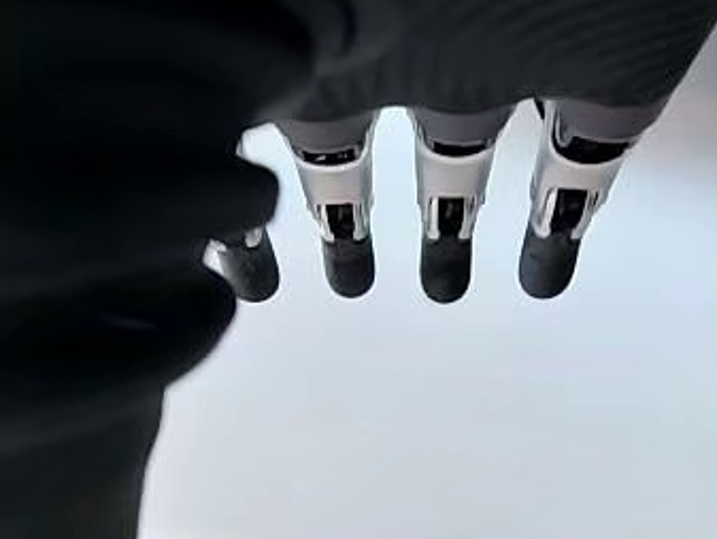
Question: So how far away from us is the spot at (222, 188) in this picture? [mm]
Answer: The camera is 66 mm from the spot at (222, 188).

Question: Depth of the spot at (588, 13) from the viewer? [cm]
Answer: Approximately 7.9 cm.

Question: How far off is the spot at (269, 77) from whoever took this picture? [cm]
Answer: The camera is 6.5 cm from the spot at (269, 77).

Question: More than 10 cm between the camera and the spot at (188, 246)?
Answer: Nope

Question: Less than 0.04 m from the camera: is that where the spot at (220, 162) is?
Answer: Nope

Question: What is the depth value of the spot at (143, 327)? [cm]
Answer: 6.4 cm, roughly.

